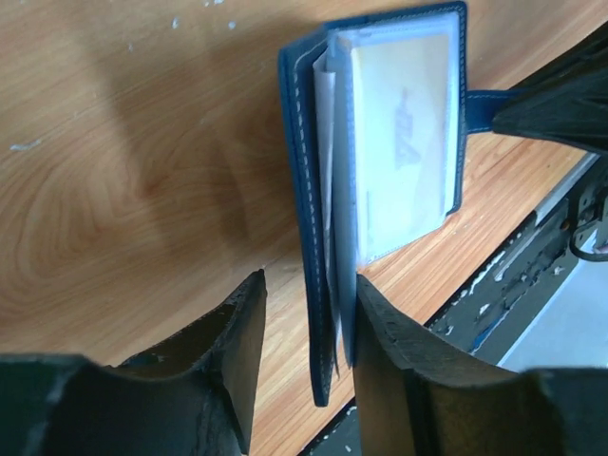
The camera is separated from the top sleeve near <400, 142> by 17.1 centimeters.
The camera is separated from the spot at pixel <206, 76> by 12.9 centimeters.
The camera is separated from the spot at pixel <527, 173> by 28.4 centimeters.
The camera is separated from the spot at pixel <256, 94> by 14.1 centimeters.
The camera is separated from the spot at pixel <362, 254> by 17.8 centimeters.
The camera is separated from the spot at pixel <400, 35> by 15.3 centimeters.
